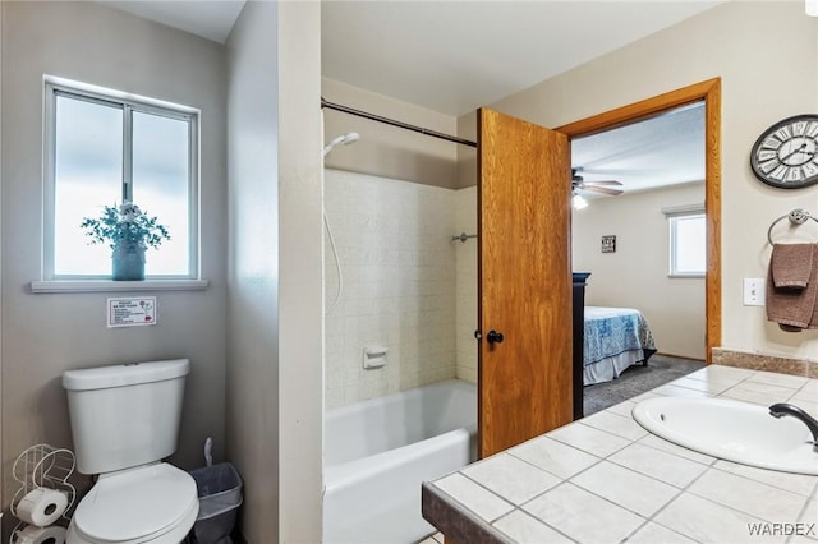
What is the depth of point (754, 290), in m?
1.598
